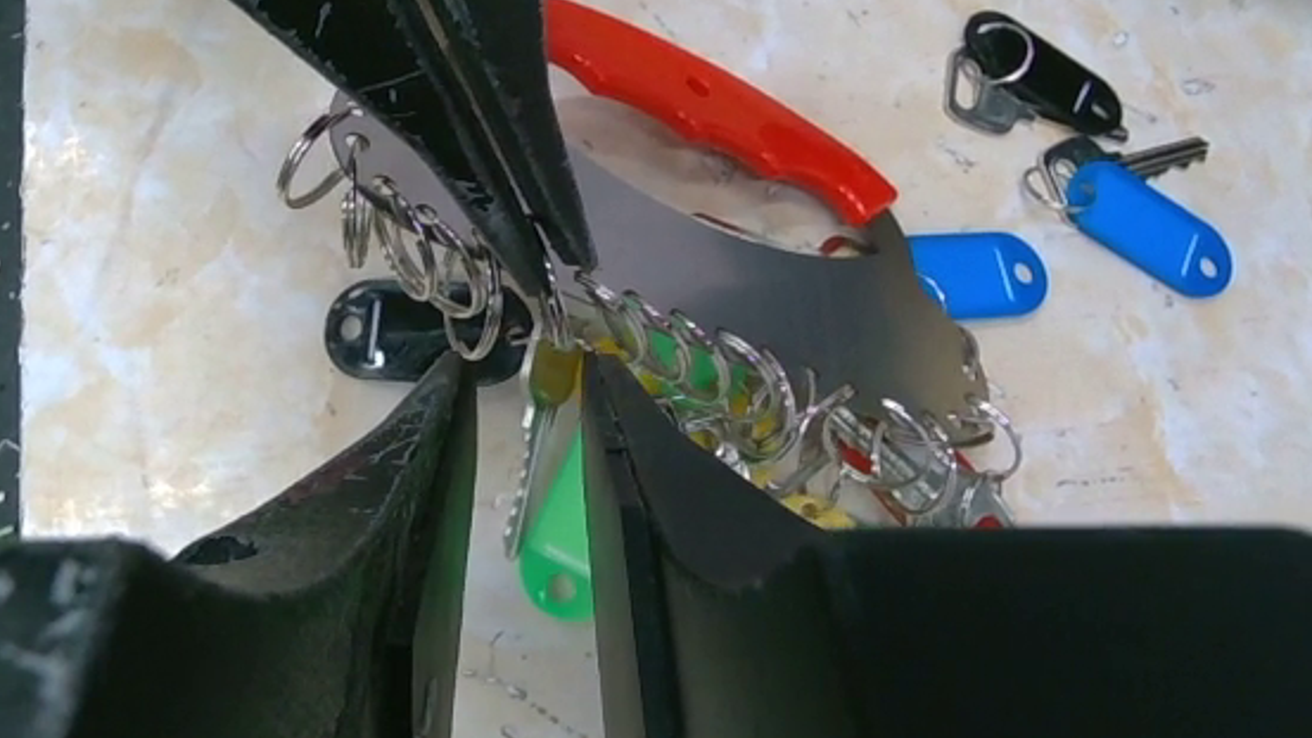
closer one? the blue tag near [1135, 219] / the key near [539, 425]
the key
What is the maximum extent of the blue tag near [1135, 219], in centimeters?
about 4.8 centimeters
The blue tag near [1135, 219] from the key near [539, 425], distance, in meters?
about 0.164 meters
